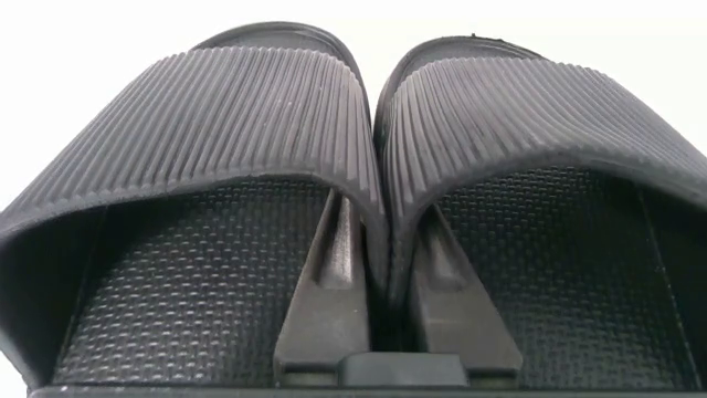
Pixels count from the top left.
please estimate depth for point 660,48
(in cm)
20.7 cm.
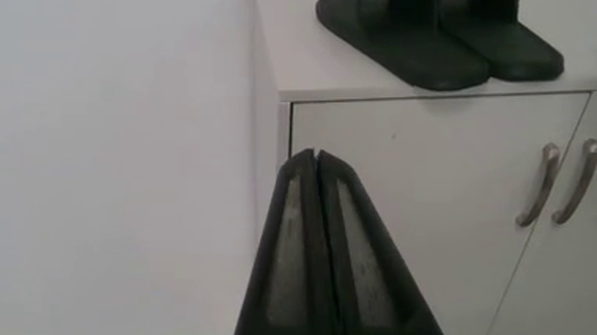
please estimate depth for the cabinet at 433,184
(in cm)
49.4 cm.
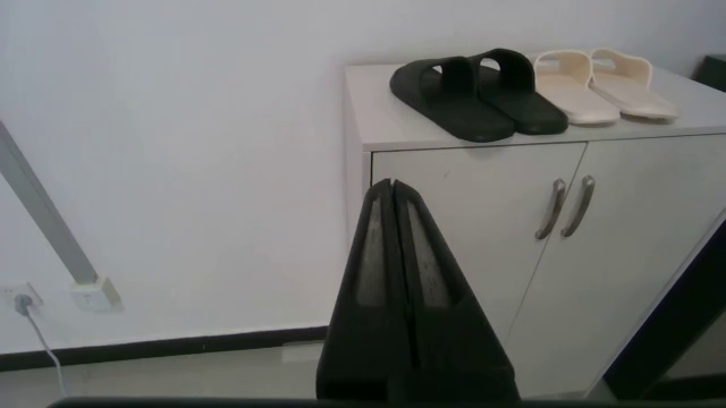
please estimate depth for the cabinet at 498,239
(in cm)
52.7 cm.
